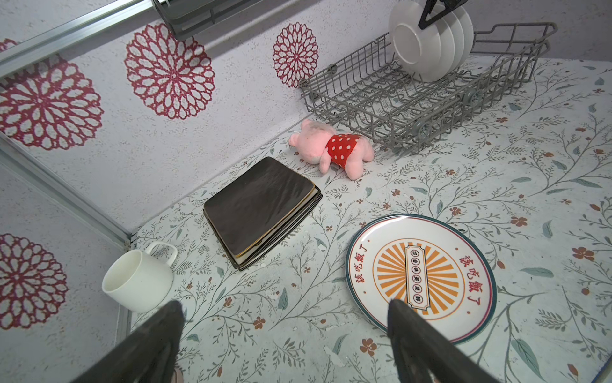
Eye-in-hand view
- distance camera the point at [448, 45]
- 49.7 centimetres
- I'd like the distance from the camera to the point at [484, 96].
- 48.0 centimetres
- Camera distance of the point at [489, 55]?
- 61.5 centimetres
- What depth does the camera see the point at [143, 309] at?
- 41.9 centimetres
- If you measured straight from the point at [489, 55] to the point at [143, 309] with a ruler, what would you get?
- 106.0 centimetres
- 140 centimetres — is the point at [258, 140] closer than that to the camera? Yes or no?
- yes
